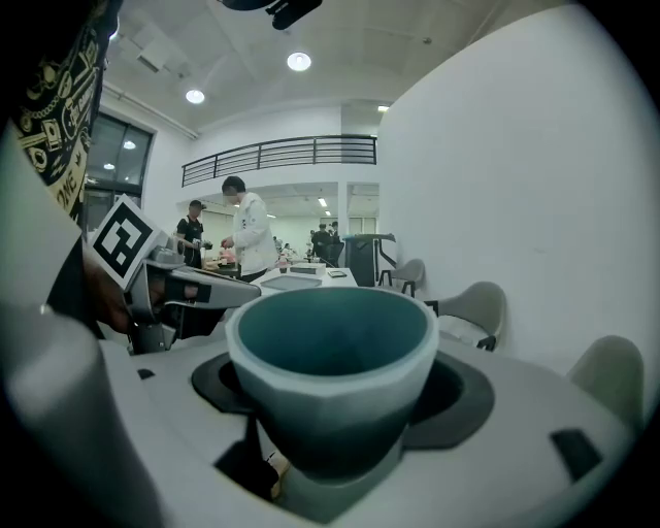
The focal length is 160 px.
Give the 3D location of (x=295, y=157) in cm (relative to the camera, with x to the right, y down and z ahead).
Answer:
(-99.7, -267.1, 348.1)

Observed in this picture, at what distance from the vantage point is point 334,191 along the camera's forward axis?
4.353 m

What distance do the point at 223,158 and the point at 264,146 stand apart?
1407mm

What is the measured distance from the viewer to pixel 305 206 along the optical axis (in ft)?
18.832

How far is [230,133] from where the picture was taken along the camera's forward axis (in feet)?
11.397

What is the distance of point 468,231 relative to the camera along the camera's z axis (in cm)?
88.6

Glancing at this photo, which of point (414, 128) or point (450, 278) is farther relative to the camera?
point (414, 128)

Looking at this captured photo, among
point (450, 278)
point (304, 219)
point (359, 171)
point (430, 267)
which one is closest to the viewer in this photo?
point (450, 278)

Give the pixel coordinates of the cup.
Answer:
[331,361]

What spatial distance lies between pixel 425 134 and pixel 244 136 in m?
4.825

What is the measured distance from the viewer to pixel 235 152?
11.579 feet

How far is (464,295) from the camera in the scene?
2.723ft

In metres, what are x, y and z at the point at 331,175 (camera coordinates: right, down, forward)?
(-0.072, -1.991, 3.332)

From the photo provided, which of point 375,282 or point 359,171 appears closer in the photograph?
point 375,282

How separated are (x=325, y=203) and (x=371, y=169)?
2304mm

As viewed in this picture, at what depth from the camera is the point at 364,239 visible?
196.7cm

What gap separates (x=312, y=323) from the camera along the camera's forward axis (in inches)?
3.27

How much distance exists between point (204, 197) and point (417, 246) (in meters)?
5.720
